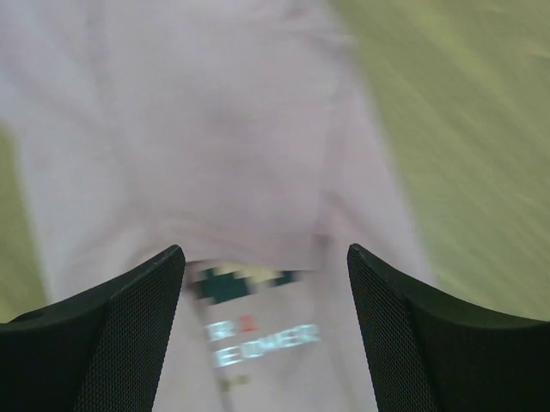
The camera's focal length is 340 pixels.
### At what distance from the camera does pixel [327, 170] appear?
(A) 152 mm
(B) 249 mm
(B)

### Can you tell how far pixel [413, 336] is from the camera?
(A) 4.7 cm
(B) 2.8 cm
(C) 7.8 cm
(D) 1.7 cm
(C)

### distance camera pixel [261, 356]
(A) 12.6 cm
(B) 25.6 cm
(B)

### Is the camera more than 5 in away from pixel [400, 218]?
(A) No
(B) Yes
(B)

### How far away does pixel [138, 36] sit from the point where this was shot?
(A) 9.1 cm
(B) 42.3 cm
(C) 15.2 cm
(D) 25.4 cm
(D)

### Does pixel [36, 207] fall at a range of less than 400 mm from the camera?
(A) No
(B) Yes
(B)

